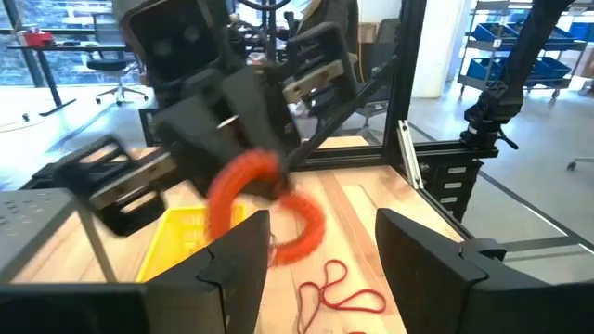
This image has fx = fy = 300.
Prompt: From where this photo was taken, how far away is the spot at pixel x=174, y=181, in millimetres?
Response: It's roughly 183 millimetres from the lens.

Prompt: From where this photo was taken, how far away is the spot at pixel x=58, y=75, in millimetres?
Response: It's roughly 3760 millimetres from the lens.

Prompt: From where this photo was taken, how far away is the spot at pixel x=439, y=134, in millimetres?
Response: It's roughly 3020 millimetres from the lens.

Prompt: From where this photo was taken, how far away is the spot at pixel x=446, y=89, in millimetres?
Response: It's roughly 4217 millimetres from the lens.

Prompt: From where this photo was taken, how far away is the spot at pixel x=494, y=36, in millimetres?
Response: It's roughly 3806 millimetres from the lens.

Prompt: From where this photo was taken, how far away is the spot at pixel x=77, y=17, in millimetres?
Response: It's roughly 3476 millimetres from the lens.

